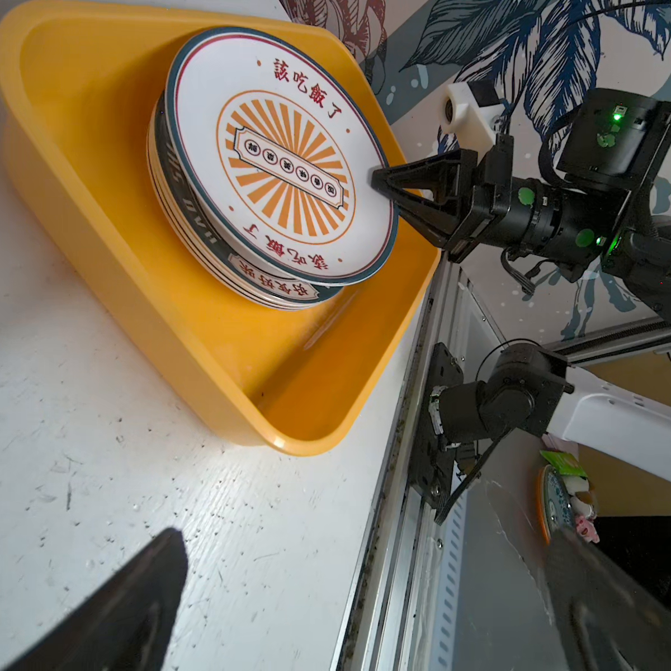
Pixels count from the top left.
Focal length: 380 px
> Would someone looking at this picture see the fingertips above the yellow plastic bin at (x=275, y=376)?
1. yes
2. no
2
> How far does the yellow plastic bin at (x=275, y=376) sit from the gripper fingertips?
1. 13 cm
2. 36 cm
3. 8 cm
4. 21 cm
4
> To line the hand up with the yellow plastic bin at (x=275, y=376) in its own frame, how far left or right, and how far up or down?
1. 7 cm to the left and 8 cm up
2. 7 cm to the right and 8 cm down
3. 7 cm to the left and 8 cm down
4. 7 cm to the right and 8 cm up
3
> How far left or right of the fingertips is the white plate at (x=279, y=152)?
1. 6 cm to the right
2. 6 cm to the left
2
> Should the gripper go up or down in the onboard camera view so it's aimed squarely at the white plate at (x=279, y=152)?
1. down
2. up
2
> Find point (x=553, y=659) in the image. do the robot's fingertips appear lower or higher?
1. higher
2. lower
1
